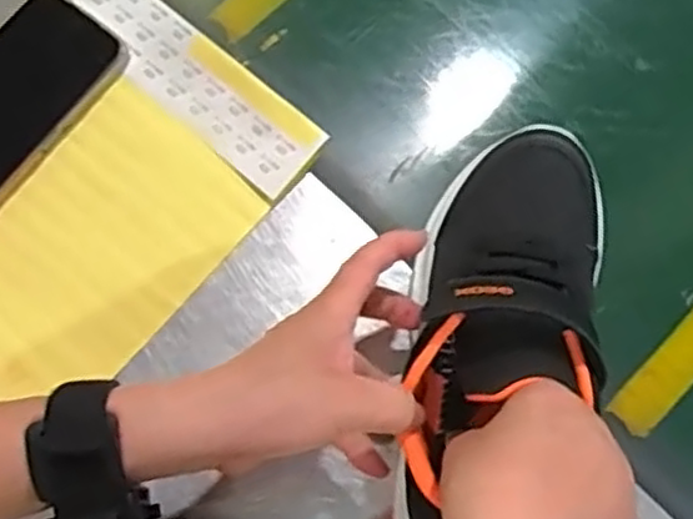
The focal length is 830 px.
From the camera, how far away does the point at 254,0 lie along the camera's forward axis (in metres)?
0.559

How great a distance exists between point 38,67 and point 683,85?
40.6 cm

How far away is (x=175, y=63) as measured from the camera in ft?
1.668

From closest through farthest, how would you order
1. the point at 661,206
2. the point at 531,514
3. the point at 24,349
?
the point at 531,514
the point at 24,349
the point at 661,206

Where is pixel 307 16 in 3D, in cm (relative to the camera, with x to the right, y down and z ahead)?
(-2.6, -16.1, 55.3)

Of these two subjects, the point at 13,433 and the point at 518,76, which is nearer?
the point at 13,433

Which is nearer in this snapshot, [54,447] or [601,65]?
[54,447]

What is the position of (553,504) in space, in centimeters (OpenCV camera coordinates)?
(7.6, 9.0, 30.2)

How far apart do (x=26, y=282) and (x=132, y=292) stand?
6.4 centimetres

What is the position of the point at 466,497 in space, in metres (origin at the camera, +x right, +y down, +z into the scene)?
(0.045, 0.089, 0.308)

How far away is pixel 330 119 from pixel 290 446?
26.2 centimetres

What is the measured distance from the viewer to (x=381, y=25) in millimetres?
553

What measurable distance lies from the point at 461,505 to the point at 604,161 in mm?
296

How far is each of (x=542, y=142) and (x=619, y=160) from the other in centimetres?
11.5

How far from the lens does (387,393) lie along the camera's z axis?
13.64 inches

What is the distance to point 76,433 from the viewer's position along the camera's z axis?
0.321 meters

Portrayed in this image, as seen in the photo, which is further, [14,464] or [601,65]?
[601,65]

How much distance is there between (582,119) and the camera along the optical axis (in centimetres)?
53.3

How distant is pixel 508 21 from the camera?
0.551 metres

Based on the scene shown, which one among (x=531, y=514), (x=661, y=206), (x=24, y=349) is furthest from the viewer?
(x=661, y=206)

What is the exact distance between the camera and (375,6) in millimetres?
554

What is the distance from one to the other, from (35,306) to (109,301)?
0.043 meters

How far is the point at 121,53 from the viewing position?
19.92 inches
